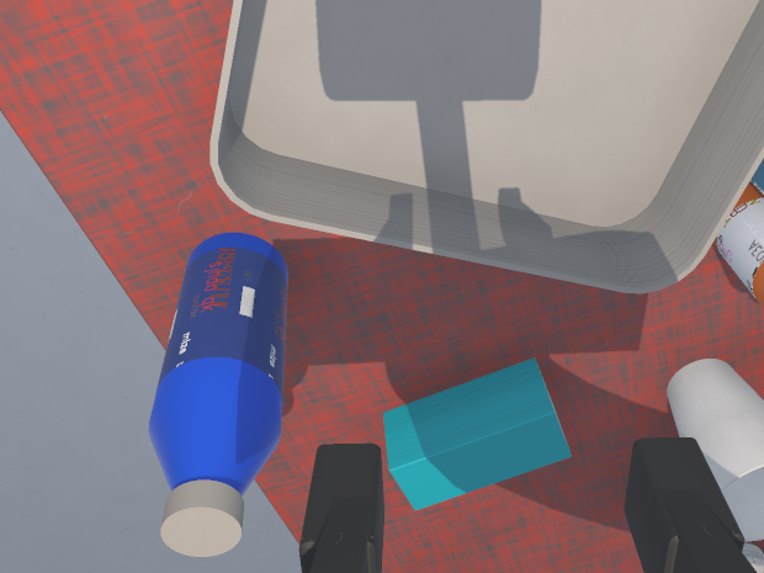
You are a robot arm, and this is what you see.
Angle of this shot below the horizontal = 55 deg
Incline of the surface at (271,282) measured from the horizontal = 90 deg
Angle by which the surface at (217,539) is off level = 0 deg
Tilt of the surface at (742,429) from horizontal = 83 deg
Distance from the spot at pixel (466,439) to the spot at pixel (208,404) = 0.192 metres
